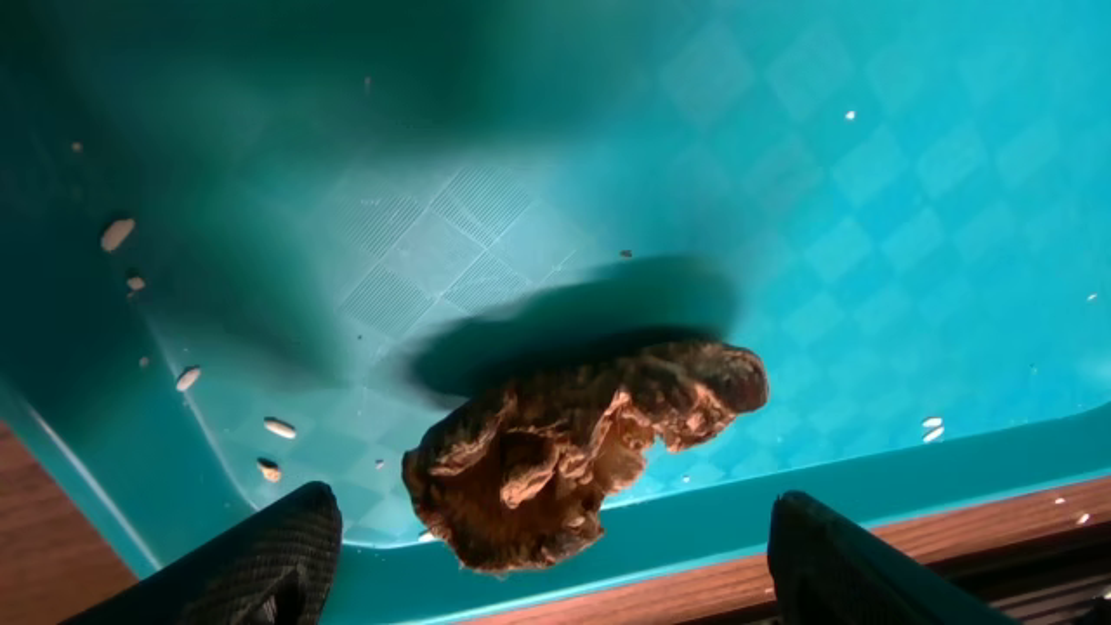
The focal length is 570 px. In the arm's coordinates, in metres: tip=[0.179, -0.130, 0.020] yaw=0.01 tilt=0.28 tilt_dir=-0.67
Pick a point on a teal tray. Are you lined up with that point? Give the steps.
Teal tray: pixel (441, 188)
Spot straight below the gripper: (549, 500)
Gap right in the picture ~ -0.013 m
Gap up in the picture ~ 0.047 m
Picture right, in the arm's axes = (cos(yaw), sin(yaw)) = (cos(0.01), sin(0.01)) = (1.000, 0.010)
Picture up, in the arm's axes = (-sin(yaw), cos(yaw)) = (-0.010, 1.000)
Move = gap right * picture right + gap up * picture up = -0.013 * (1.000, 0.010) + 0.047 * (-0.010, 1.000) = (-0.013, 0.047) m
Goal = tip + move = (0.179, -0.130) + (-0.013, 0.047) = (0.166, -0.083) m
Distance to move = sqrt((-0.013)**2 + 0.047**2) = 0.049 m
Lined up (within 0.02 m)? 0.049 >= 0.02, so no
